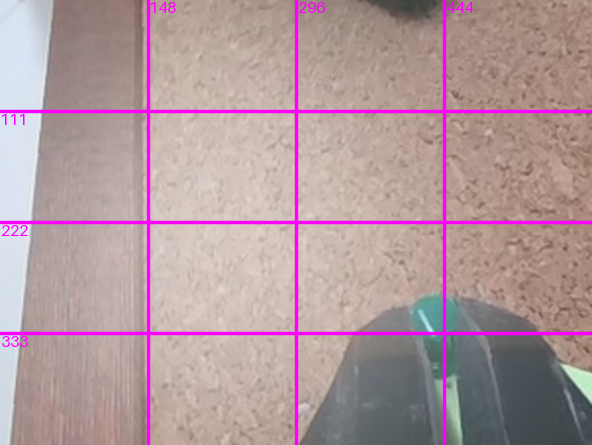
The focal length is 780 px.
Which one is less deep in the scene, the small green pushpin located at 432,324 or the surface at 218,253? the small green pushpin located at 432,324
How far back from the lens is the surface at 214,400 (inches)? approx. 4.3 in
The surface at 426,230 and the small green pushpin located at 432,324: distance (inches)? approx. 1.0 in
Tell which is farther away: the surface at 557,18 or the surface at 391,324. the surface at 557,18
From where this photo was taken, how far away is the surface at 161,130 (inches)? approx. 5.6 in
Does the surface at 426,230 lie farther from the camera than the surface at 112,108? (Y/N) N
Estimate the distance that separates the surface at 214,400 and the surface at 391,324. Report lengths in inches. approx. 1.2 in
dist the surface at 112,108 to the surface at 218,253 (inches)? approx. 1.5 in
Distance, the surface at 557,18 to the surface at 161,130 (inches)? approx. 3.1 in
